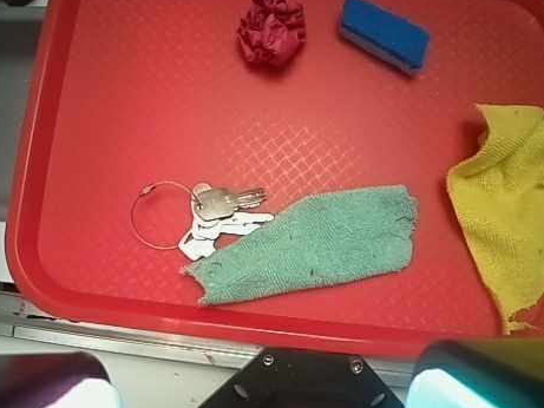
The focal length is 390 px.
Which way the yellow cloth seen at [530, 202] moves to reach the teal cloth seen at [316, 243], left or right in the image: left.
In this shot, the vertical image direction of the teal cloth seen at [316, 243] with respect to the red tray seen at [128, 78] is down.
If the robot picked up the red tray seen at [128, 78], it would carry it to the blue sponge by moving it to the right in the frame.
Horizontal move in the image needed to bring the blue sponge to the red paper seen at [272, 27]: left.
Considering only the image's vertical axis, the way the red paper seen at [272, 27] lies from the teal cloth seen at [316, 243] is up.
